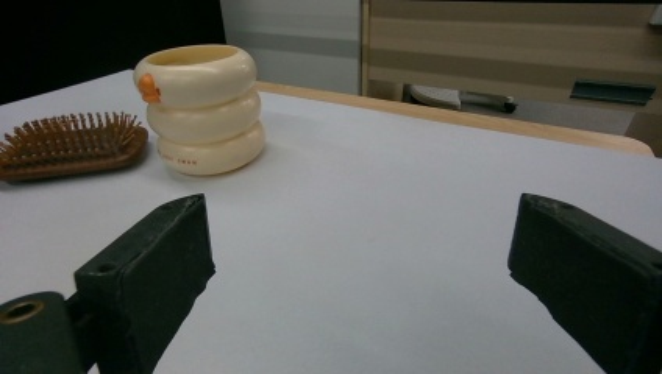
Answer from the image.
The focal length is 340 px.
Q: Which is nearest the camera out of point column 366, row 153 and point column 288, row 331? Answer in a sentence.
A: It's point column 288, row 331.
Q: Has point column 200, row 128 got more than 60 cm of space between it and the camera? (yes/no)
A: no
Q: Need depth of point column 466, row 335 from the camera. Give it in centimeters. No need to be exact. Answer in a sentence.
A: It's roughly 18 cm from the lens.
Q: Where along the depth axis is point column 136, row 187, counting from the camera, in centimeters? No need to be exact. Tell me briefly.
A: Estimated at 30 cm.
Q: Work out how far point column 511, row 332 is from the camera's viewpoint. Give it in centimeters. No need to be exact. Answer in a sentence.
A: Point column 511, row 332 sits about 18 cm away.
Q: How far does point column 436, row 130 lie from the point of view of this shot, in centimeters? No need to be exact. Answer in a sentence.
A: It's about 38 cm away.
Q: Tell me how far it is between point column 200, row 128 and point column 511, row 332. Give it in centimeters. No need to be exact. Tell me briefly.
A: Somewhere around 26 cm.
